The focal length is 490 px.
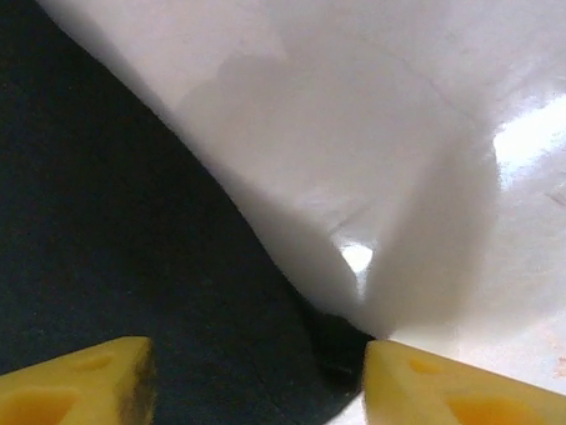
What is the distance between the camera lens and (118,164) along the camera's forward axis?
3.25 inches

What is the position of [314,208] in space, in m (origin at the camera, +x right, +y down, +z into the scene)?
(0.006, -0.001, 0.089)

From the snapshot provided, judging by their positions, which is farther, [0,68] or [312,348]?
[312,348]

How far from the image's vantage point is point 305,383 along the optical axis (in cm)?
10.1

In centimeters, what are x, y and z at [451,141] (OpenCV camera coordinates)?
(2.7, -1.2, 8.1)

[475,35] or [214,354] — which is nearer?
[475,35]

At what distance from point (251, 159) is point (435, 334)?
0.05 metres

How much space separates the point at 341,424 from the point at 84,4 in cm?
9.6

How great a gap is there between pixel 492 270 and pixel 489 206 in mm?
13

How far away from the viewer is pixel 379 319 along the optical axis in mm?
99

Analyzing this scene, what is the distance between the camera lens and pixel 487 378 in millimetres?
77

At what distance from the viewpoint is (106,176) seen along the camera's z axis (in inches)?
3.29

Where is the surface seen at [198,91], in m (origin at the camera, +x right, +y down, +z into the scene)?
(-0.014, -0.020, 0.079)

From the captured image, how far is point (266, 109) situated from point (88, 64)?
0.03 m

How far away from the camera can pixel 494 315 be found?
9.6cm

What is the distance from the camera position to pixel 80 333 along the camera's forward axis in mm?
100

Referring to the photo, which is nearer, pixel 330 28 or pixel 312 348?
pixel 330 28

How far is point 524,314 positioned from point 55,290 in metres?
0.09

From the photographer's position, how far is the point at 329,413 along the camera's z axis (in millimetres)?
104

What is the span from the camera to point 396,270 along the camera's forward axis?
3.69 inches

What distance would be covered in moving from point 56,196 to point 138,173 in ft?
0.05
